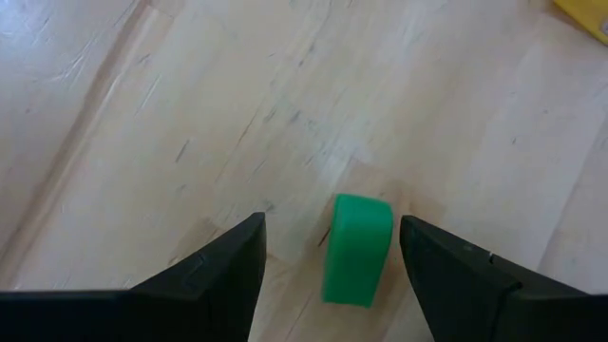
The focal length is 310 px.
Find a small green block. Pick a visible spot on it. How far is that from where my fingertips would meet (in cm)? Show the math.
Where the fingertips would meet: at (335, 227), depth ~ 11.0 cm
Small green block: at (358, 249), depth ~ 10.9 cm
Forward = object depth - fingertip depth = 10.9 - 11.0 = -0.1 cm
Right of the fingertips ~ 0.8 cm
Down from the fingertips ~ 0.8 cm
Distance = sqrt(forward**2 + right**2 + down**2) = sqrt((-0.1)**2 + 0.8**2 + 0.8**2) = 1.1 cm
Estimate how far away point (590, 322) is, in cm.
4.3
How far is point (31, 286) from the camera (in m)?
0.115
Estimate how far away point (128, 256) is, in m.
0.118
